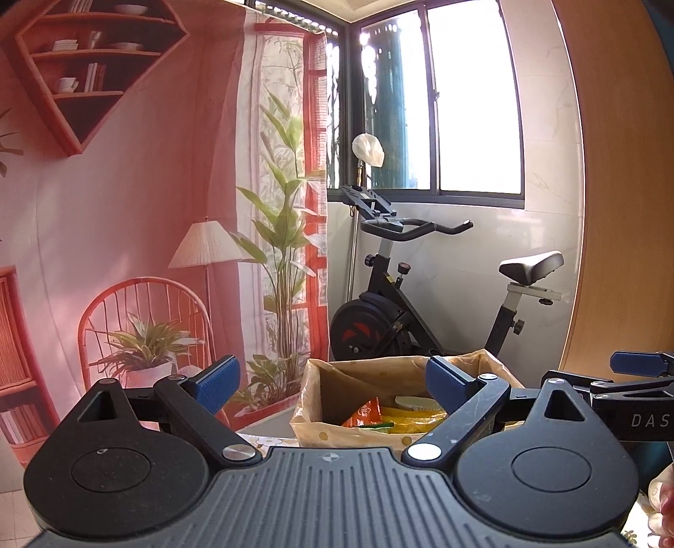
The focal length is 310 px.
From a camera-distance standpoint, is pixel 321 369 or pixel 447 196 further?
pixel 447 196

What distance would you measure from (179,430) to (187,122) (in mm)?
828

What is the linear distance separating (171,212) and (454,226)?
1152mm

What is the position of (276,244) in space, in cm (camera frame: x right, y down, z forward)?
(-18.6, -13.2, 100.8)

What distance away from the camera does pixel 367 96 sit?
161.0 cm

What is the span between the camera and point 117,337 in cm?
64.9

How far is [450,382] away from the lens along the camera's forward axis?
0.358 feet

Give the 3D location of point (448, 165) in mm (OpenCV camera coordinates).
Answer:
(578, -597, 1419)

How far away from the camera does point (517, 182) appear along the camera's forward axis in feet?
3.761

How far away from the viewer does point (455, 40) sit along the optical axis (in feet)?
3.920

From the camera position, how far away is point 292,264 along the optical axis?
1.075m

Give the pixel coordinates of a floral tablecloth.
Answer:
(270, 441)

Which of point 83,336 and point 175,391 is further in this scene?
point 83,336

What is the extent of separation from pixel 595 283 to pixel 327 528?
30.00 inches

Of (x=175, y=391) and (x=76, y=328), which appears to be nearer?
(x=175, y=391)

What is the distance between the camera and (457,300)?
55.18 inches

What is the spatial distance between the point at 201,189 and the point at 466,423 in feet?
2.715

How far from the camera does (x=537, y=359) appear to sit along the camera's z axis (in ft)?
3.573
